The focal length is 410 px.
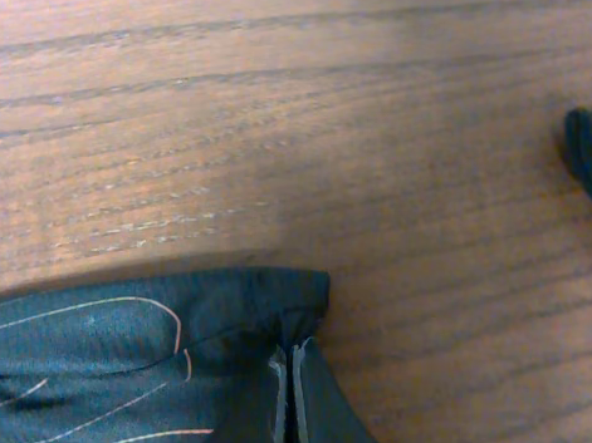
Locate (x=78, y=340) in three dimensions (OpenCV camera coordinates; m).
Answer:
(-0.055, 0.030, 0.101)

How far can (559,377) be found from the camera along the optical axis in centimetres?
9.6

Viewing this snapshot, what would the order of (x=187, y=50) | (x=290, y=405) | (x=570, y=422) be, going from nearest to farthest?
(x=290, y=405) < (x=570, y=422) < (x=187, y=50)

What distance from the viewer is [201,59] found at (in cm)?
11.7

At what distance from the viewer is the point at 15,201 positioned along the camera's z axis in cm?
11.6

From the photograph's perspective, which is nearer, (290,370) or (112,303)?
(290,370)

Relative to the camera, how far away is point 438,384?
0.321ft

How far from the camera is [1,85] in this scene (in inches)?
4.84

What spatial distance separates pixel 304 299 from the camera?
0.100 m

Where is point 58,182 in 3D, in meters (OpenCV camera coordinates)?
(-0.069, -0.011, 0.116)

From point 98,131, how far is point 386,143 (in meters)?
0.082

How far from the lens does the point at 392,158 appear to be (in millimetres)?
107

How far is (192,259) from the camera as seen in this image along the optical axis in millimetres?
108

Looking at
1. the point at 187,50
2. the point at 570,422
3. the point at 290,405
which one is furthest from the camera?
the point at 187,50

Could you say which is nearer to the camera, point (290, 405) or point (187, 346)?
point (290, 405)

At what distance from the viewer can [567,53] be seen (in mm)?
107

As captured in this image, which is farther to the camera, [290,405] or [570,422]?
[570,422]

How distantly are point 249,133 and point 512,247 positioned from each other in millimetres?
74

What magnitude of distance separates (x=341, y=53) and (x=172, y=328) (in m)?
0.086

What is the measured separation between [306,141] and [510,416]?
0.083 metres

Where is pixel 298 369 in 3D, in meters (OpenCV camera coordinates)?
(0.000, 0.027, 0.075)

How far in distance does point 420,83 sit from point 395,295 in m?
0.057

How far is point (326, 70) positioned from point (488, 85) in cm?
4.3
